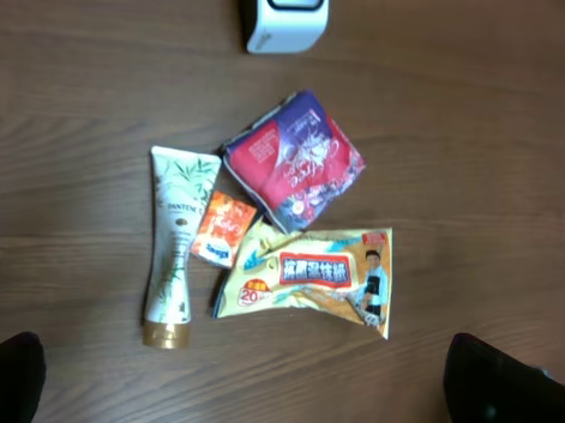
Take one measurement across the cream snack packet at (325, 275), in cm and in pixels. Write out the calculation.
Physical size ≈ 18.7 cm
Endpoints: (235, 264), (391, 284)
Apparent size = √((391 - 235)² + (284 - 264)²) = 157 px
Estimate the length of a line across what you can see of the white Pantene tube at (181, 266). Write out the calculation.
Physical size ≈ 21.0 cm
Endpoints: (178, 347), (186, 151)
Apparent size = √((186 - 178)² + (347 - 151)²) = 196 px
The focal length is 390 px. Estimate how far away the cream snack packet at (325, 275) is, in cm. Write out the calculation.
Distance = focal length × physical size / apparent size = 390 × 18.7 / 157 = 46.5 cm
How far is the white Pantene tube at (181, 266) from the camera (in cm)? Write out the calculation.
Distance = focal length × physical size / apparent size = 390 × 21.0 / 196 = 41.8 cm
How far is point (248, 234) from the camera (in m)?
0.451
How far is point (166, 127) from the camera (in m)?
0.446
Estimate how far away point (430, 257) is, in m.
0.569
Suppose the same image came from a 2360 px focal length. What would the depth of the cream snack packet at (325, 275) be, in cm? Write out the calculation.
Distance = focal length × physical size / apparent size = 2360 × 18.7 / 157 = 281.1 cm
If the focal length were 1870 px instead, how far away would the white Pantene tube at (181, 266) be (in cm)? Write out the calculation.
Distance = focal length × physical size / apparent size = 1870 × 21.0 / 196 = 200.4 cm
